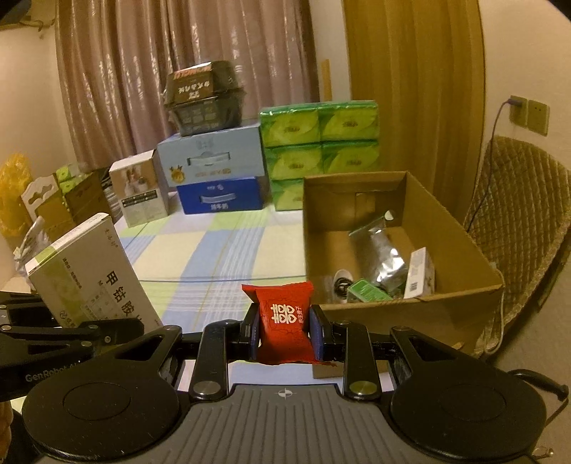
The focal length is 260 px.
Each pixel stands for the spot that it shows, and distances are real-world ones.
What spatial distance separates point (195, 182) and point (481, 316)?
0.677m

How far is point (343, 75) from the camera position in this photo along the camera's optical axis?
0.734m

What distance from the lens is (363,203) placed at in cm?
52.8

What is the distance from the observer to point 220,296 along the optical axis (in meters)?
0.453

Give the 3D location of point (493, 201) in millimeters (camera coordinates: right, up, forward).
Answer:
(670, 143, 653)

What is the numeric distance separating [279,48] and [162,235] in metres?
1.299

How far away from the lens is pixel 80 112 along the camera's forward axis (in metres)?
1.401

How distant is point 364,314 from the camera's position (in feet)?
0.759

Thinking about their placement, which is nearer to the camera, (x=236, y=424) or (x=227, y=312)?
(x=236, y=424)

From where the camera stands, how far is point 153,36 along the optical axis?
3.708ft

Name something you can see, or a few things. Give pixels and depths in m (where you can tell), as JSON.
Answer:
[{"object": "open cardboard box", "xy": [464, 296], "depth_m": 0.215}, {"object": "silver foil pouch", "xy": [385, 257], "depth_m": 0.396}, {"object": "red candy packet", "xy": [284, 321], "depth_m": 0.131}, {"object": "quilted chair", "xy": [521, 214]}]

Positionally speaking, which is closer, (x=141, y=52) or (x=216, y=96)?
(x=216, y=96)

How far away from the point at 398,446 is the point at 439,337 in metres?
0.271

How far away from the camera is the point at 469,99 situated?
647mm

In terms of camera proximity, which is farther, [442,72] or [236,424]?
[442,72]

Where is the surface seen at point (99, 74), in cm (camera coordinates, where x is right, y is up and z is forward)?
(-127.0, 118.7, 122.1)

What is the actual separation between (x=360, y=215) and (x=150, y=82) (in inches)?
63.62

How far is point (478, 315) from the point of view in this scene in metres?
0.232
